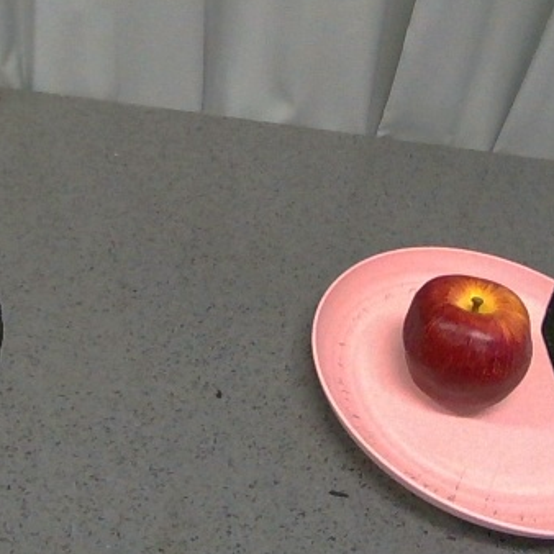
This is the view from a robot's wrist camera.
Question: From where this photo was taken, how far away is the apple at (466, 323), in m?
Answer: About 0.390 m.

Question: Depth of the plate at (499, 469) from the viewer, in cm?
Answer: The depth is 39.1 cm.

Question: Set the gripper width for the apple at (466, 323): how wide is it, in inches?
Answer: roughly 2.9 in

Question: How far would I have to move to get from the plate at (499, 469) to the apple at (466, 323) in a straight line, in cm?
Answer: Roughly 9.1 cm.

